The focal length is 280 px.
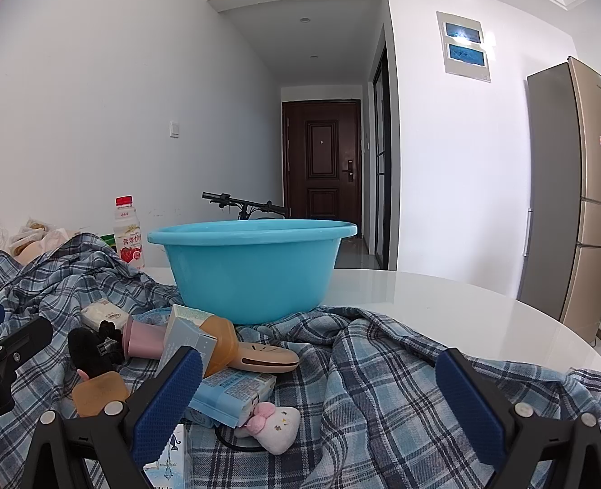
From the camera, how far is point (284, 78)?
351.7 cm

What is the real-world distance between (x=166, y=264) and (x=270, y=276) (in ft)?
4.249

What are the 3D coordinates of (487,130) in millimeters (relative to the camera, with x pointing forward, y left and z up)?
(1322, -1128, 731)

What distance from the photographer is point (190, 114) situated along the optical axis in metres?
1.541

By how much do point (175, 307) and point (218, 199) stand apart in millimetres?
1271

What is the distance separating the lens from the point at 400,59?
1.327 m

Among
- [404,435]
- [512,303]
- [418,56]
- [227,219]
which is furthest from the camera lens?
[227,219]

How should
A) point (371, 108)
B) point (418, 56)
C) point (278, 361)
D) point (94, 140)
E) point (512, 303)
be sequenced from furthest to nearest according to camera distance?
point (371, 108)
point (418, 56)
point (94, 140)
point (512, 303)
point (278, 361)

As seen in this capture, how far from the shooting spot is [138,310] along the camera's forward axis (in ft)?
1.265

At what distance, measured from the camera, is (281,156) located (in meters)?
4.189

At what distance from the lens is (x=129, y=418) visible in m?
0.054

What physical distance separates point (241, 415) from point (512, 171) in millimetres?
1909

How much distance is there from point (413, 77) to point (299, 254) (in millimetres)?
1591

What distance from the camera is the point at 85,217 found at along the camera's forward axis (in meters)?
0.816

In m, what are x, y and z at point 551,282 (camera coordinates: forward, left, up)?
(1.141, -1.493, -0.184)

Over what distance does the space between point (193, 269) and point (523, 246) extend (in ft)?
6.500

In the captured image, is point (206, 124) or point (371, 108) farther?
point (371, 108)

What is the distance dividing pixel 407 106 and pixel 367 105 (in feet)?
7.172

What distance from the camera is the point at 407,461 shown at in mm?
141

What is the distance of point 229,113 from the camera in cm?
213.0

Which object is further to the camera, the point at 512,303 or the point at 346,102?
the point at 346,102

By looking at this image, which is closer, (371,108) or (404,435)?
(404,435)

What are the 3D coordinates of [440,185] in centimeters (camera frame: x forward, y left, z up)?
(147.1, -82.0, 36.6)
